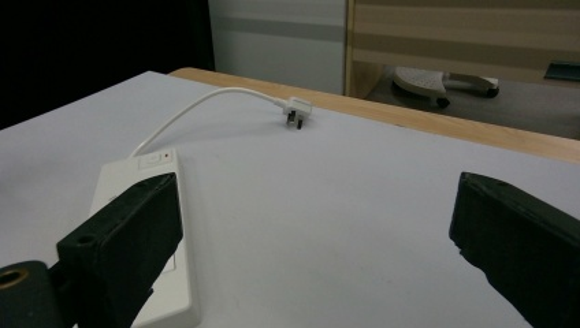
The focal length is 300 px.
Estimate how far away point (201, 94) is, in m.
0.542
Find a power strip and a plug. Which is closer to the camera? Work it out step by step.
Power strip: at (170, 310), depth ≈ 19.7 cm
Plug: at (297, 110), depth ≈ 40.7 cm
Comparison: 19.7 < 40.7
Answer: power strip
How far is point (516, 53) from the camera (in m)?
1.107
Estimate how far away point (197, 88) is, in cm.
56.7
